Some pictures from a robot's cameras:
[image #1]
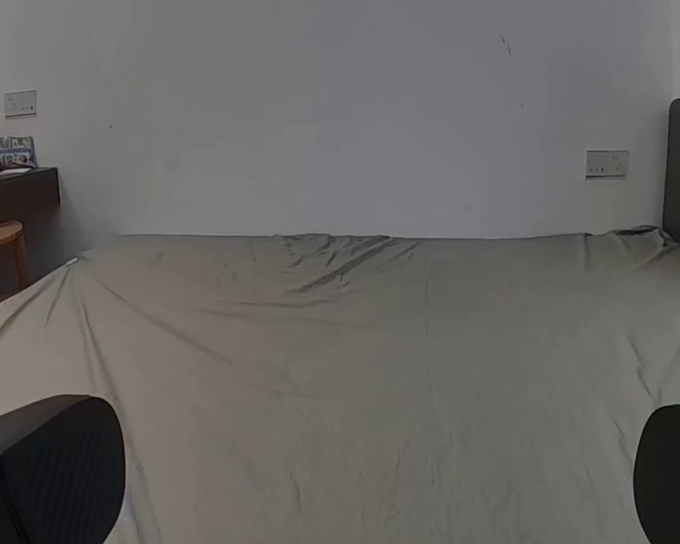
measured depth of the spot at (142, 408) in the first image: 0.63 m
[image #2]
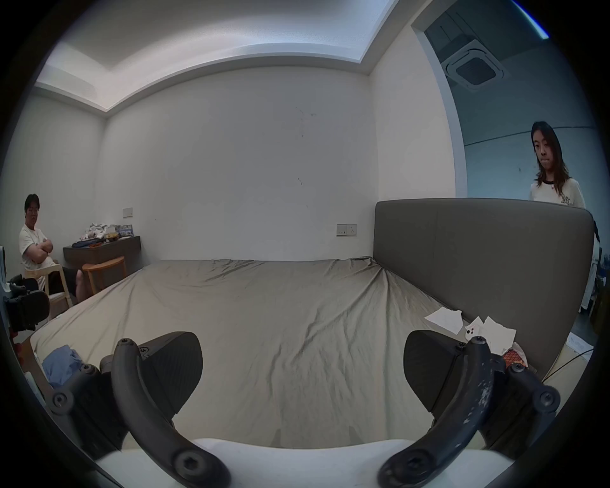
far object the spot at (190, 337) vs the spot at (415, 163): The spot at (415, 163)
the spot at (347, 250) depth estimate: 1.51 m
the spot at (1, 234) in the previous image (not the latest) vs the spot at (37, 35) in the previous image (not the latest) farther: The spot at (37, 35) in the previous image (not the latest)
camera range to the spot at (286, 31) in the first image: 1.29 m
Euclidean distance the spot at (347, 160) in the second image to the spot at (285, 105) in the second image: 0.72 m
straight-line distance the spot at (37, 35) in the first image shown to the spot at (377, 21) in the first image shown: 1.28 m
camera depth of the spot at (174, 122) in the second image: 1.14 m
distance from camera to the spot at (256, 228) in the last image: 1.41 m
